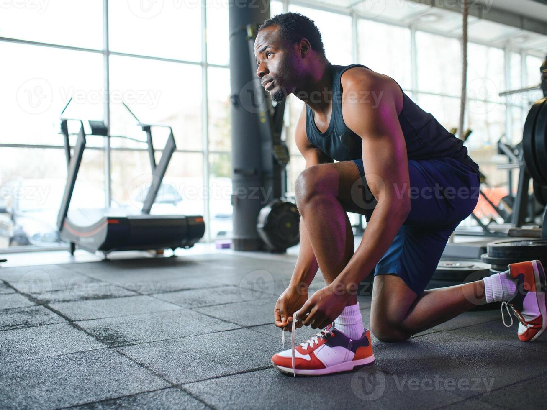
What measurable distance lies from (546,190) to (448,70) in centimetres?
650

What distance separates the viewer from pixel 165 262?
4.49 meters

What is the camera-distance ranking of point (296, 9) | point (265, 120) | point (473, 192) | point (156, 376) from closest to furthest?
1. point (156, 376)
2. point (473, 192)
3. point (265, 120)
4. point (296, 9)

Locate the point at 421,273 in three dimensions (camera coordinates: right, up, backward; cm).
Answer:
(47, -22, -152)

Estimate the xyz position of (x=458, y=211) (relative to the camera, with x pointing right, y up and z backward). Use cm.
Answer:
(59, -2, -152)

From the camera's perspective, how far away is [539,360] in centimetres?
136

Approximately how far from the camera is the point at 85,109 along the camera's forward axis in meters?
6.33

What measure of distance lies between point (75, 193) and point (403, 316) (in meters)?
5.96

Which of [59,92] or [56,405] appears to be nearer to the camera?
[56,405]

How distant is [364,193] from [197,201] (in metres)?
6.00

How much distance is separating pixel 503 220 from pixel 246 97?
459 cm

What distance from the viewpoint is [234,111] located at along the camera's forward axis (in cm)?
545

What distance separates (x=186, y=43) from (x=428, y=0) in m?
4.38

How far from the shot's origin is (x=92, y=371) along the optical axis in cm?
136

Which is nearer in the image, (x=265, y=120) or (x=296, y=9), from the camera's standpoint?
(x=265, y=120)

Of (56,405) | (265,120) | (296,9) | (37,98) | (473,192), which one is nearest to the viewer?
(56,405)

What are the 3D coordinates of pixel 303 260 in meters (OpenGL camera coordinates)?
(0.09, -0.17, -1.45)

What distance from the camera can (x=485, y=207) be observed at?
9.46 m

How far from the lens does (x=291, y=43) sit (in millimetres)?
1392

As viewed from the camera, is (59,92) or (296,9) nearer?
(59,92)

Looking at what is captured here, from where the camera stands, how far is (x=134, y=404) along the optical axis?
1.10m

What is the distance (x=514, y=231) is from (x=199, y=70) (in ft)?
16.9

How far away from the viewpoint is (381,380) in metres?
1.23
